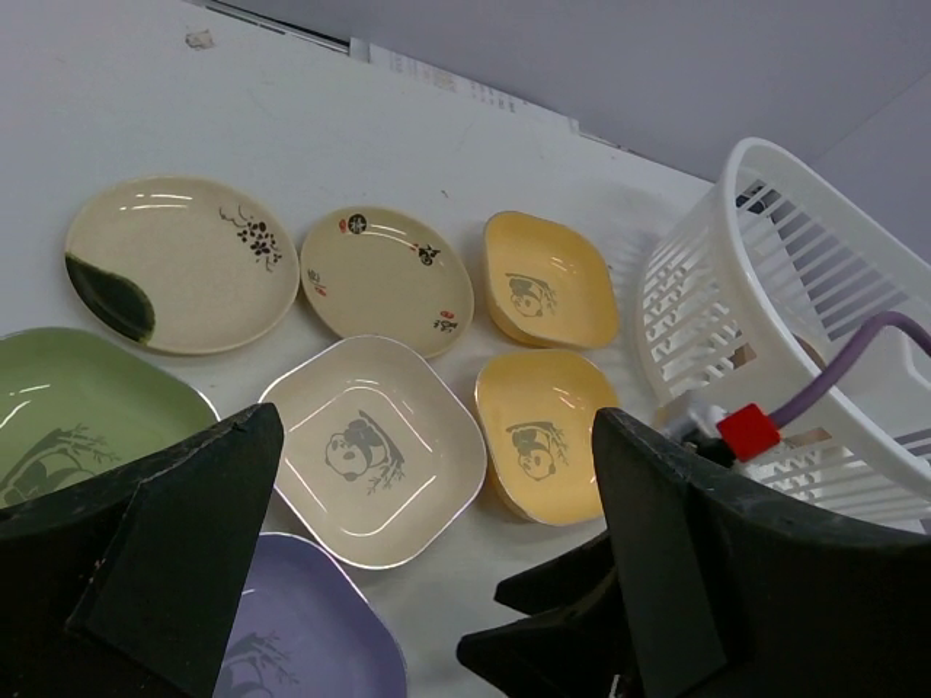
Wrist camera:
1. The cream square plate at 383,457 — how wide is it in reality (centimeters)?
13.7 cm
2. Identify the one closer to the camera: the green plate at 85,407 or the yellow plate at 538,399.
Looks like the green plate.
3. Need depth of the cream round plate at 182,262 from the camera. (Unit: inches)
Maybe 16.2 in.
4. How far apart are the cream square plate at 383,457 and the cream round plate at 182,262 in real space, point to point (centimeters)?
Close to 20.3 cm.
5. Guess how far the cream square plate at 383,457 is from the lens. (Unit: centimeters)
It's 41.2 cm away.
